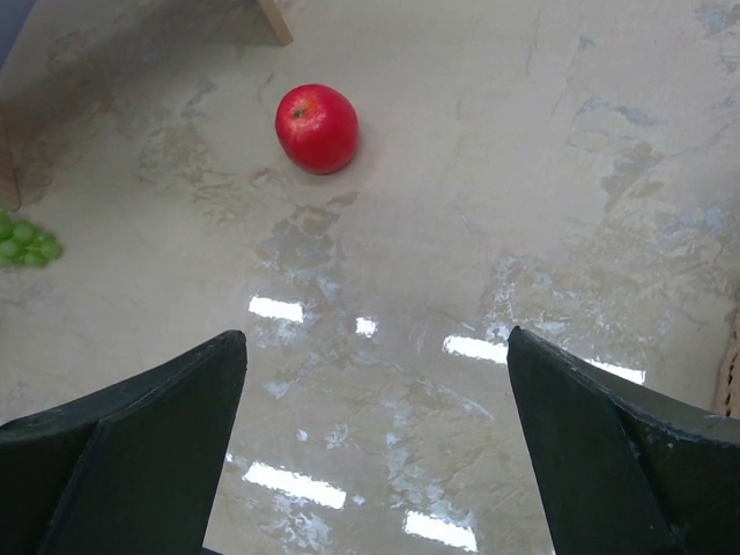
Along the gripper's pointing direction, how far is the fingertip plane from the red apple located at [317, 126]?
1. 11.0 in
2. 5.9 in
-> 1.
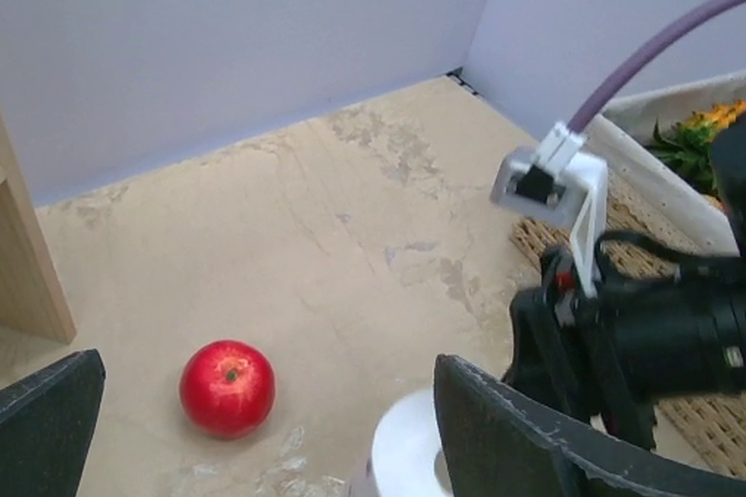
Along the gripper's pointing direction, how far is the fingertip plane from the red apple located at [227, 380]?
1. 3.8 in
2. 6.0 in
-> 2.
